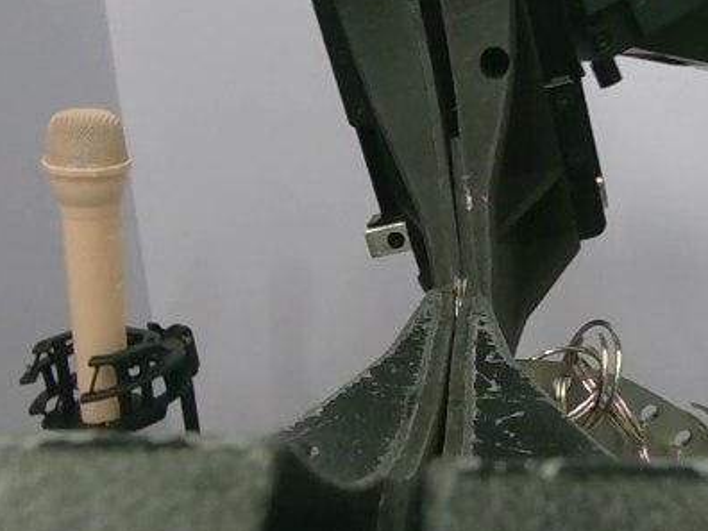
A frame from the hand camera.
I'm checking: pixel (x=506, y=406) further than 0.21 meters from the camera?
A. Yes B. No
B
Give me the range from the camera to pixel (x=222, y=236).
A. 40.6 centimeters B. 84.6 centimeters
B
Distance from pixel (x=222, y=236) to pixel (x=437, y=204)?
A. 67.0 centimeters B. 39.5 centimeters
A
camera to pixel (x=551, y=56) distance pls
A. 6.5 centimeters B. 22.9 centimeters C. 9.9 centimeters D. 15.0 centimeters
B
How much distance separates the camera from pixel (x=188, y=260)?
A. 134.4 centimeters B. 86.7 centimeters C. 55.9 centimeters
B
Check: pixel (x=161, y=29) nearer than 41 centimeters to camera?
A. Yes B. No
B
